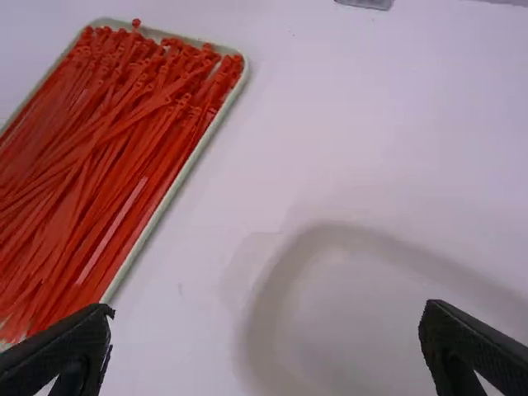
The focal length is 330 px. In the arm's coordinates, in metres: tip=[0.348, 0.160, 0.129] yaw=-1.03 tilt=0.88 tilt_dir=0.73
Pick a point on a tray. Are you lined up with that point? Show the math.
Tray: at (153, 33)
Where the gripper would land, going straight down: (317, 332)
Offset right in the image: about -0.178 m
Offset up in the image: about 0.345 m
Image right, in the arm's axes = (cos(yaw), sin(yaw)) = (cos(-1.03), sin(-1.03)) = (0.515, -0.857)
Image up, in the arm's axes = (-sin(yaw), cos(yaw)) = (0.857, 0.515)
Move = offset right * image right + offset up * image up = -0.178 * (0.515, -0.857) + 0.345 * (0.857, 0.515) = (0.204, 0.330) m
New position = tip + move = (0.348, 0.160) + (0.204, 0.330) = (0.552, 0.490) m
Length of the move = sqrt(0.204^2 + 0.330^2) = 0.388 m
Lined up (within 0.02 m)? 0.388 >= 0.02, so no
